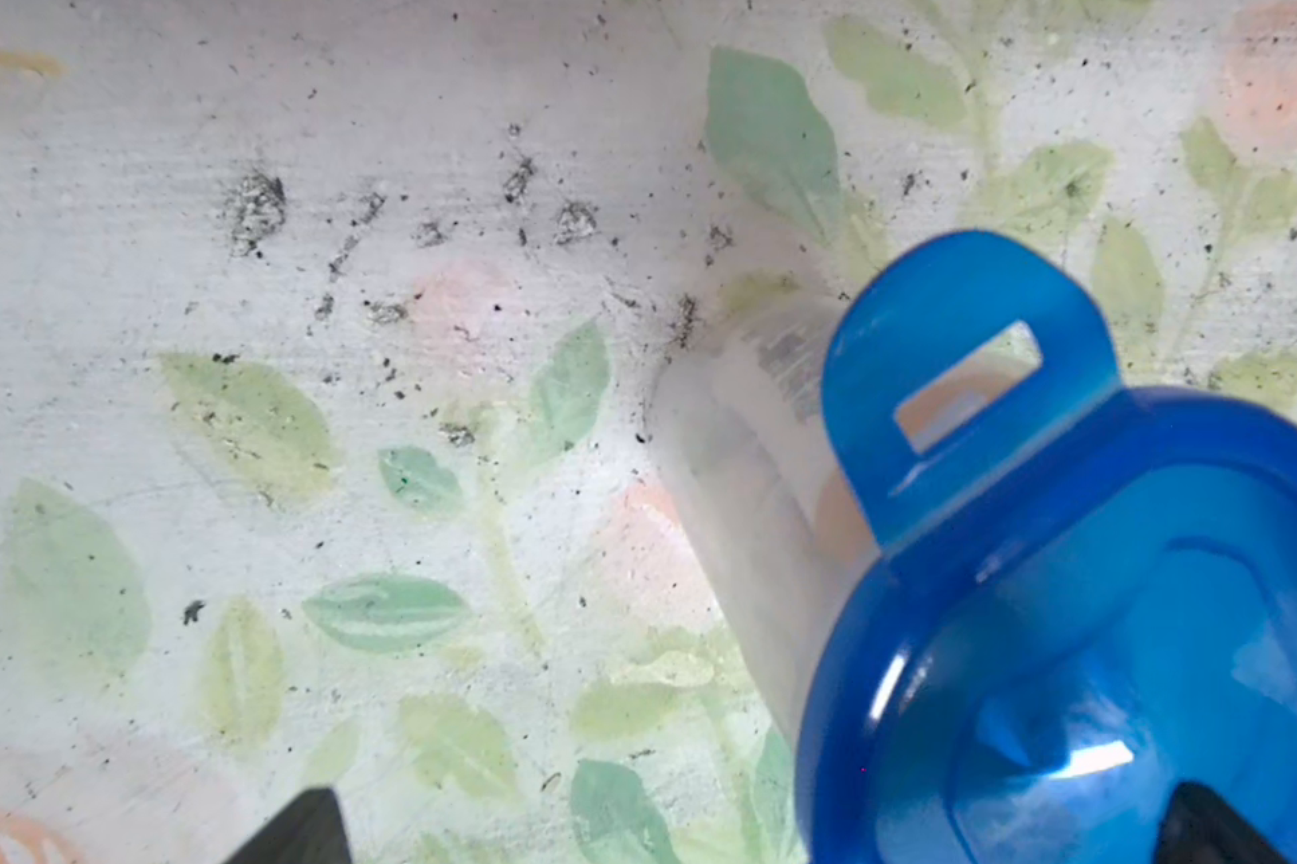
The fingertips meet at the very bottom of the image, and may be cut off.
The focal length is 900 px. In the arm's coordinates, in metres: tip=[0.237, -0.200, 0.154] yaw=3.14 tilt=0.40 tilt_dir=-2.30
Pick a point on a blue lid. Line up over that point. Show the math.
Blue lid: pixel (1154, 596)
Spot straight below the gripper: (611, 443)
Gap right in the image ≈ 0.054 m
Gap up in the image ≈ 0.015 m, ignoring height (the point only appears below the landing spot because of the viewpoint)
Image right, in the arm's axes = (cos(yaw), sin(yaw)) = (cos(3.14), sin(3.14)) = (-1.000, 0.002)
Image up, in the arm's axes = (-sin(yaw), cos(yaw)) = (-0.002, -1.000)
Move = gap right * image right + gap up * image up = 0.054 * (-1.000, 0.002) + 0.015 * (-0.002, -1.000) = (-0.054, -0.015) m
New position = tip + move = (0.237, -0.200) + (-0.054, -0.015) = (0.183, -0.215) m
Distance to move = sqrt((-0.054)^2 + (-0.015)^2) = 0.056 m
Lined up before moving (within 0.02 m)? 0.056 >= 0.02, so no
